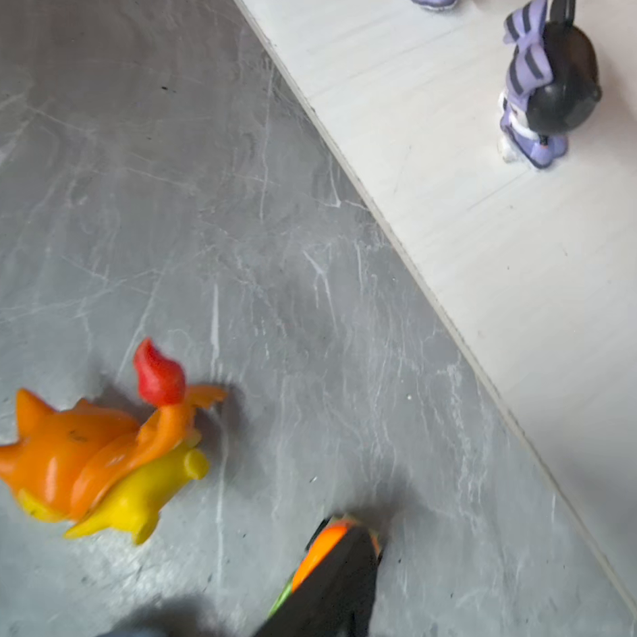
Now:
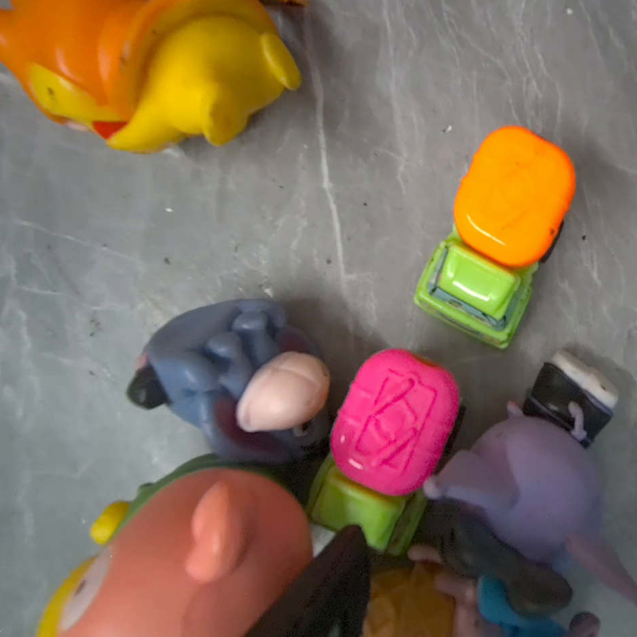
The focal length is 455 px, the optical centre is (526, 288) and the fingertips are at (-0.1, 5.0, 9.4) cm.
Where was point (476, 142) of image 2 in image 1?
[332, 489]
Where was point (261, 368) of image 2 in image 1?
out of view
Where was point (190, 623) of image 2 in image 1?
out of view
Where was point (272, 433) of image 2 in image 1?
out of view
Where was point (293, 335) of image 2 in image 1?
out of view
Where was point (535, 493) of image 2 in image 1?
out of view
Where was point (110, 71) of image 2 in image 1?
[78, 499]
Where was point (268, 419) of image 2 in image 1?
out of view
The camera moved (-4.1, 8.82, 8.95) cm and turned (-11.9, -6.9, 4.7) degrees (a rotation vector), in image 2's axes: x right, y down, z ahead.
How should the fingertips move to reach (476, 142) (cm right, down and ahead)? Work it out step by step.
Same point in image 1: (332, 489)
Lens distortion: small, but non-square pixels can throw off triangulation
Depth by eye ~ 14.0 cm
Right of the camera ~ -1.5 cm
Down from the camera ~ -4.2 cm
Offset = (right, down, depth) - fingertips = (-1.5, -4.2, 14.0) - (-0.1, 5.0, 9.4) = (-1.4, -9.2, 4.6) cm
Would the fingertips close on that exact spot? no
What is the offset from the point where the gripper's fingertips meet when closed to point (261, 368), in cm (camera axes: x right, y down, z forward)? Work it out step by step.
Same point in image 1: out of view, so can't triangulate
Depth by eye ~ 10.8 cm
Right of the camera = (x - centre x) * depth / focal length = (261 - 526) * 10.8 / 455 = -6.3 cm
Down from the camera = (y - centre y) * depth / focal length = (368 - 288) * 10.8 / 455 = 1.9 cm
Offset = (right, down, depth) - fingertips = (-6.3, 1.9, 10.8) - (-0.1, 5.0, 9.4) = (-6.2, -3.1, 1.4) cm
Would the fingertips close on that exact spot? no
